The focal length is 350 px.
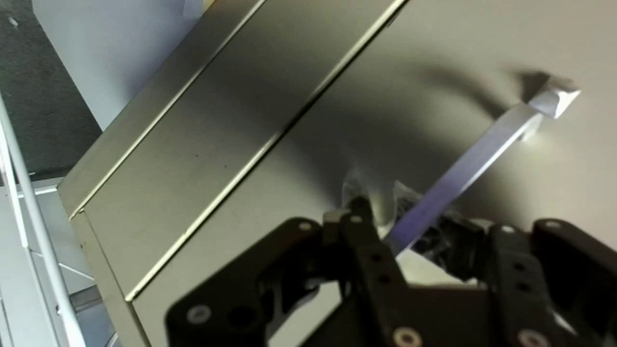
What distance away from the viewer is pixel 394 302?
0.079 metres

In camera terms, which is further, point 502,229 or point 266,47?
point 266,47

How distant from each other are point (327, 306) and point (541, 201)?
111 mm

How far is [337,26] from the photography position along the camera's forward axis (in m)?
0.226

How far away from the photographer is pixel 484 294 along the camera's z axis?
85 mm

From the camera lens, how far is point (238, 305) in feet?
0.283

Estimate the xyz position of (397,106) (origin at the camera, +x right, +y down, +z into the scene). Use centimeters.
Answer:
(4.8, -3.8, 19.7)

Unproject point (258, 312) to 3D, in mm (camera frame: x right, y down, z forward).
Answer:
(-13, 33, 86)

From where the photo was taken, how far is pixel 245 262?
102 millimetres

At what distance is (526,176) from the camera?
6.53 inches

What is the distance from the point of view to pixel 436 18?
0.668 ft

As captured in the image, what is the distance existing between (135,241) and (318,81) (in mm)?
154

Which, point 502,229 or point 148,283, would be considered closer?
point 502,229

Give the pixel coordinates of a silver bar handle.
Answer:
[470, 166]

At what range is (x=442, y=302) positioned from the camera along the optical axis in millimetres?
90

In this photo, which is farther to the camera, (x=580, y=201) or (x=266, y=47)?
(x=266, y=47)

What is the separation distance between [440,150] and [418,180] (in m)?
0.019

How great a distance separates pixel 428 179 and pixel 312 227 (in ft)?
0.278
